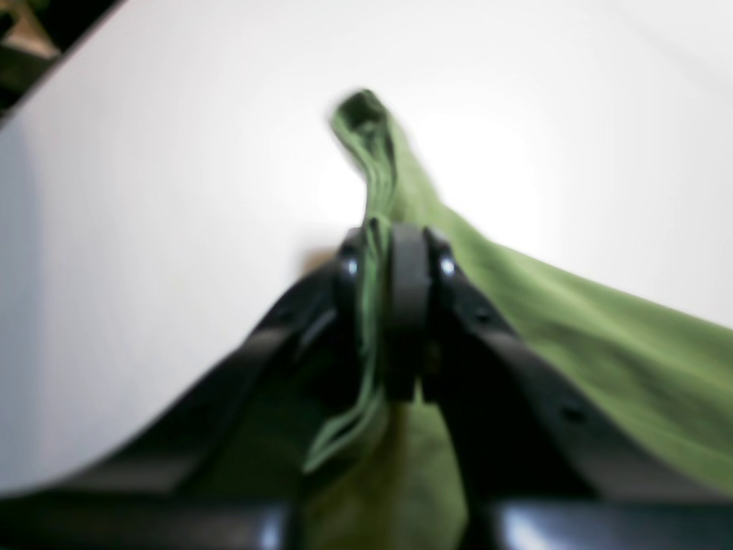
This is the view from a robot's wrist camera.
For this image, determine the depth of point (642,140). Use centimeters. 26.2
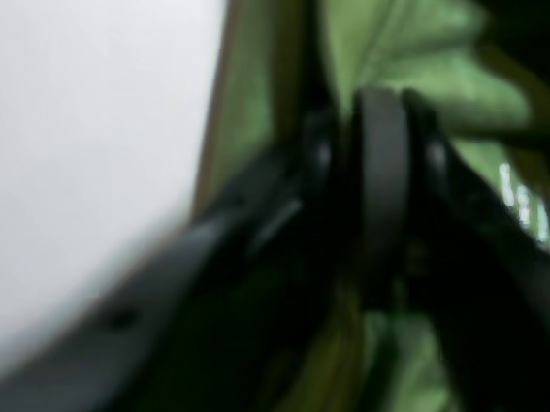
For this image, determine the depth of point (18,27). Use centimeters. 9.0
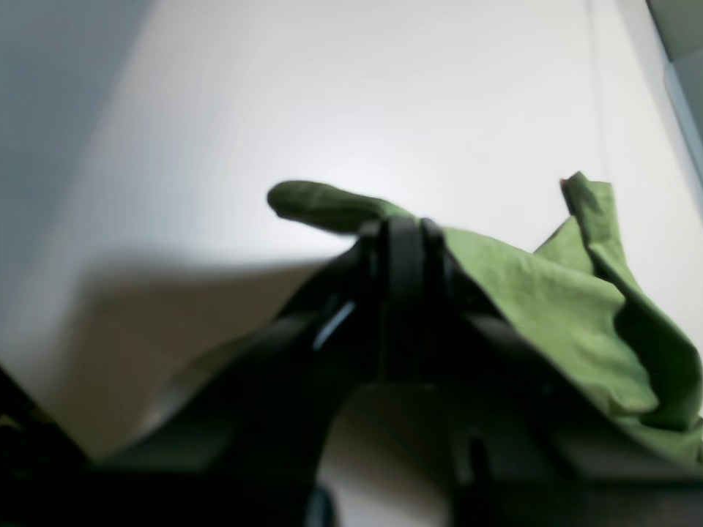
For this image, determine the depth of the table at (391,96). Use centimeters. 25.5
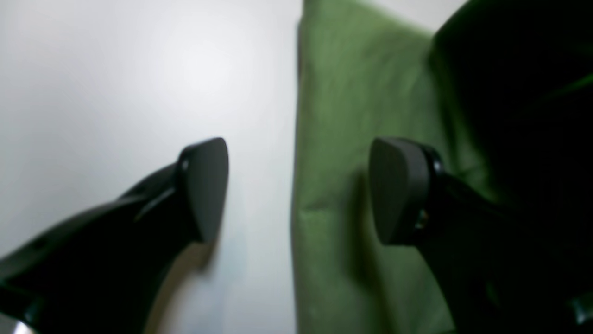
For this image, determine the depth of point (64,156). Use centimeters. 10.2
